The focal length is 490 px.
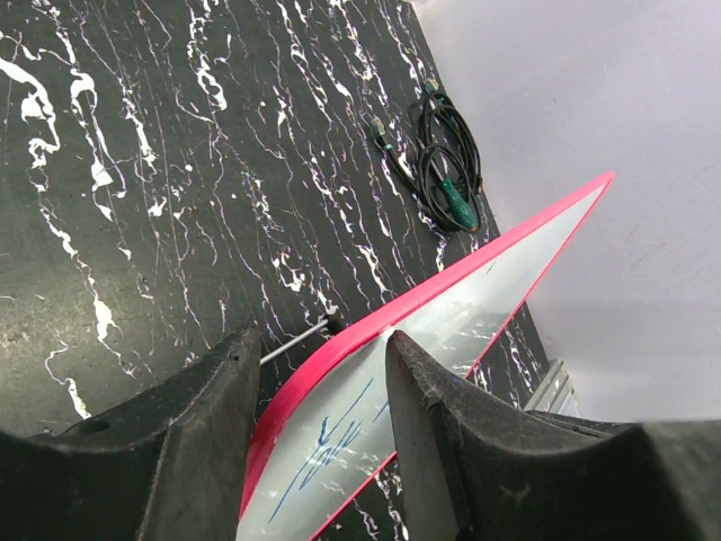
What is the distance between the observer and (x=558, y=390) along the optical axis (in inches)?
35.32

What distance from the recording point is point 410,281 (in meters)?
0.632

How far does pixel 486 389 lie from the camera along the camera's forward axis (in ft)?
2.359

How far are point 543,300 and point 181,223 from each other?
2.371 feet

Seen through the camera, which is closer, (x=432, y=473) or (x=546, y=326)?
(x=432, y=473)

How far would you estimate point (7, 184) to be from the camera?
0.991ft

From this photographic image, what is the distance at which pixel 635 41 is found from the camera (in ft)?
2.457

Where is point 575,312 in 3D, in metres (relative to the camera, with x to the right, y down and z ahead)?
(0.383, 0.076, 0.895)

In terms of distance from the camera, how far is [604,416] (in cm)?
91.6

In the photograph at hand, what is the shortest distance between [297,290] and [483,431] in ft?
1.351

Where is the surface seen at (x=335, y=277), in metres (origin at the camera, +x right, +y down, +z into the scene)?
(-0.028, 0.008, 0.523)

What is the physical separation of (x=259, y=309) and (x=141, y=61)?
0.782ft

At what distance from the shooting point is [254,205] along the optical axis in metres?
0.462

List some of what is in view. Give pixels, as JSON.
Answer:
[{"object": "cable coil", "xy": [445, 147]}, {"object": "whiteboard", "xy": [490, 282]}]

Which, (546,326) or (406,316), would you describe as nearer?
(406,316)

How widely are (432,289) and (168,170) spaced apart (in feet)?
1.013

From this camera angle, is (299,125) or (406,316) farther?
(299,125)

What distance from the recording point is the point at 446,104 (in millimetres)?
852
